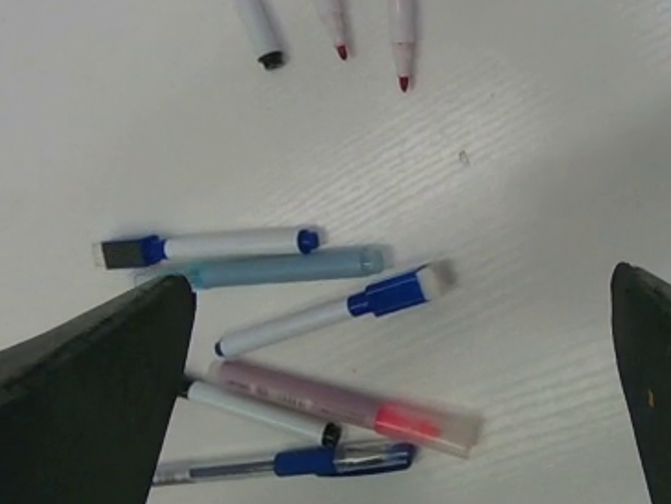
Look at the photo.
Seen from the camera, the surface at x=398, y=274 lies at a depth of 28.0 cm.
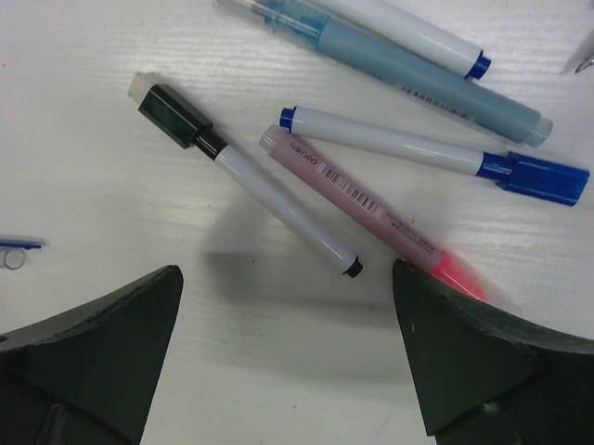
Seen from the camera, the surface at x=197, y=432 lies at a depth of 19.6 cm.
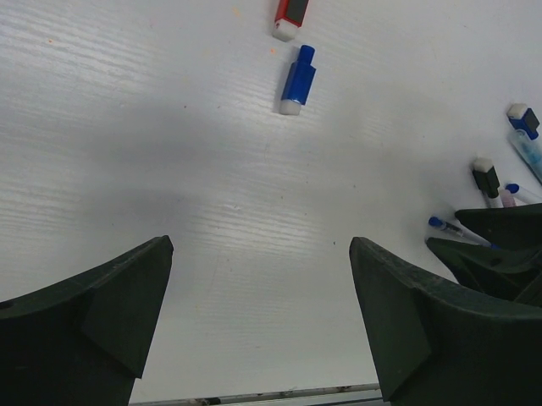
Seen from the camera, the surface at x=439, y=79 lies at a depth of 24.5 cm.
